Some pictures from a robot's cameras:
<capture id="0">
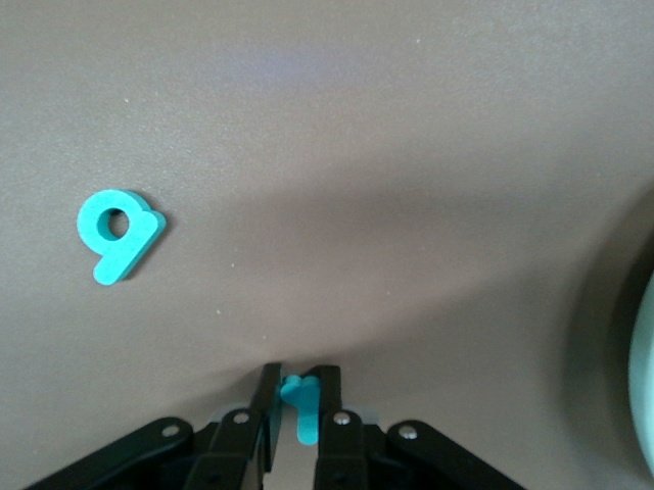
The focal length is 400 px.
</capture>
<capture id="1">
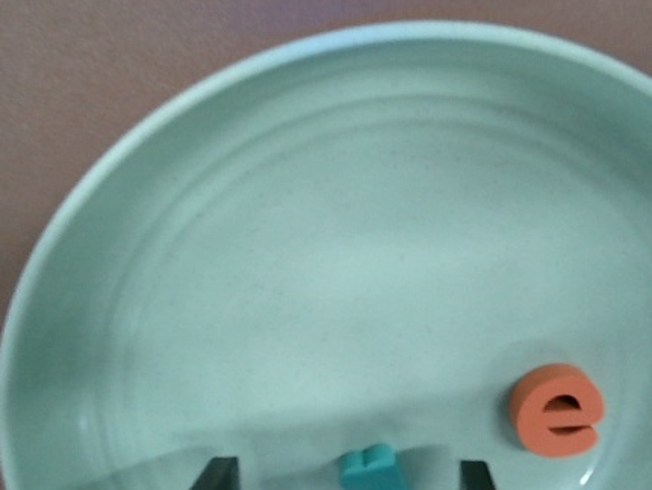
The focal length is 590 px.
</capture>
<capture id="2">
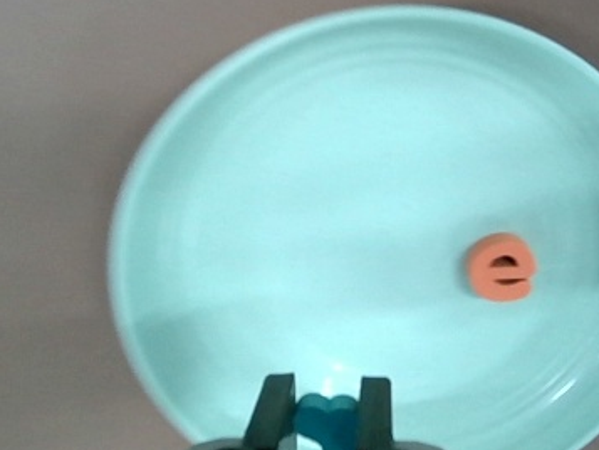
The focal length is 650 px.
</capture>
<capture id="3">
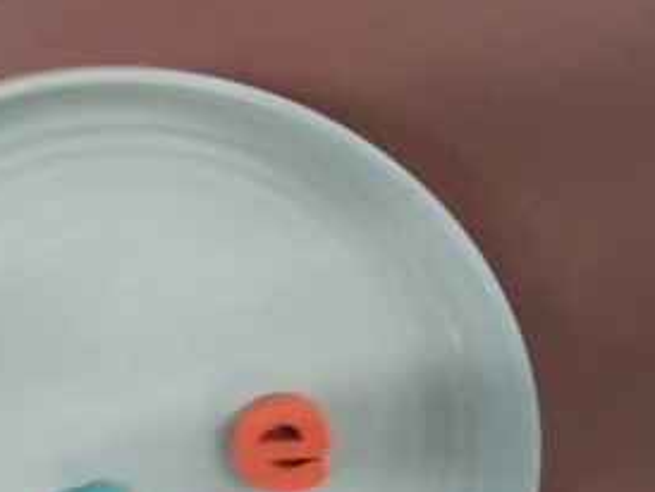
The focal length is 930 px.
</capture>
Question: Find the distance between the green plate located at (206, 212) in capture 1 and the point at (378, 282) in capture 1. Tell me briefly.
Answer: Around 4.6 centimetres.

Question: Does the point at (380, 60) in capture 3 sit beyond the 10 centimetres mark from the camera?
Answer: yes

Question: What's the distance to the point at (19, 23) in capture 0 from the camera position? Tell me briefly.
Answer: That's 13.4 centimetres.

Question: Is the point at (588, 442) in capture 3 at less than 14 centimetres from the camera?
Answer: no

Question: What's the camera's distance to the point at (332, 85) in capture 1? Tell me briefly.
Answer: About 12.9 centimetres from the camera.

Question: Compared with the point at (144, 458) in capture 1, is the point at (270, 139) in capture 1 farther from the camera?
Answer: no

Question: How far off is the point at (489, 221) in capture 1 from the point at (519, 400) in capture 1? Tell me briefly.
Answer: ~5.0 centimetres

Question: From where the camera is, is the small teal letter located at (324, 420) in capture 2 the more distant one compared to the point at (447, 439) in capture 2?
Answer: no

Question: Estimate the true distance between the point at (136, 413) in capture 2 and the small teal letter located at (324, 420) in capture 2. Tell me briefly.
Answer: Around 16.3 centimetres, point to point.

